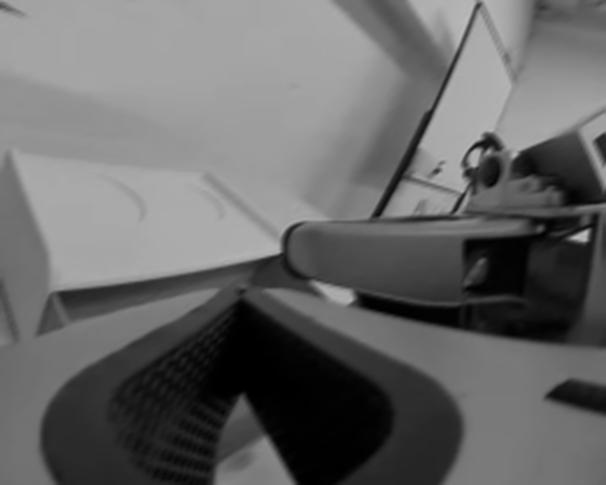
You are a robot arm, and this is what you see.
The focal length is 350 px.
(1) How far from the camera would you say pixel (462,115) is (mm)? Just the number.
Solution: 1698
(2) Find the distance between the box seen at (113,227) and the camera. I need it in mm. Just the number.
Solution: 246
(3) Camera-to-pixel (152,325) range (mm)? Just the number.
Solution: 90
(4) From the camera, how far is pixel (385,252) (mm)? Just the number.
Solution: 150
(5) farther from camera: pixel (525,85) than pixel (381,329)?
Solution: yes
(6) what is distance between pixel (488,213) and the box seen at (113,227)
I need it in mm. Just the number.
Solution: 245
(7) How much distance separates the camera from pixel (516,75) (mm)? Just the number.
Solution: 3345
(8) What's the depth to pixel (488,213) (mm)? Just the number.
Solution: 179
